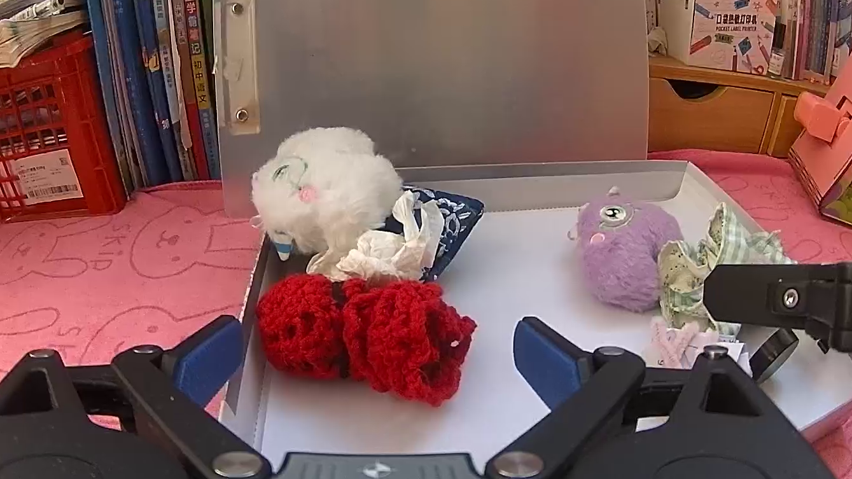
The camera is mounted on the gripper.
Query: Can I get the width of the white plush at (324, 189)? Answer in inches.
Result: 2.7 in.
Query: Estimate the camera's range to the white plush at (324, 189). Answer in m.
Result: 0.224 m.
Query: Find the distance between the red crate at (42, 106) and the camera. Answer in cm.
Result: 28.6 cm.
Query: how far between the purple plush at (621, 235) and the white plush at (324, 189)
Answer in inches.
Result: 6.2 in.
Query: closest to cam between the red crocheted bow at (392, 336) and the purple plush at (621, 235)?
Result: The red crocheted bow.
